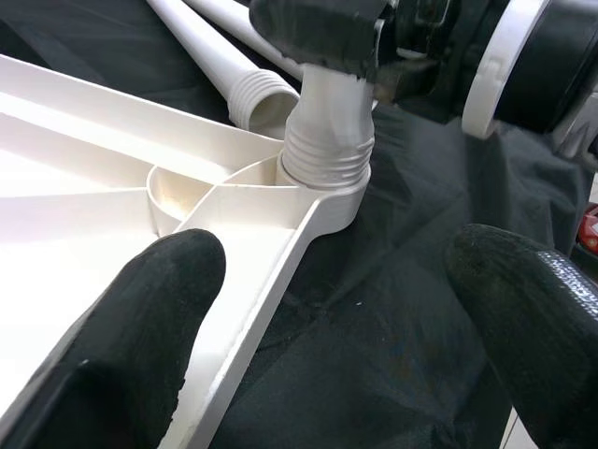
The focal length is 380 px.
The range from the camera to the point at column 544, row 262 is 7cm.
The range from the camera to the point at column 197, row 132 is 25cm.
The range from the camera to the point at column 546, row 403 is 6cm.
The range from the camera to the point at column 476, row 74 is 13cm.
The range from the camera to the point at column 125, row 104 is 26cm.
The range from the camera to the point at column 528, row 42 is 12cm.
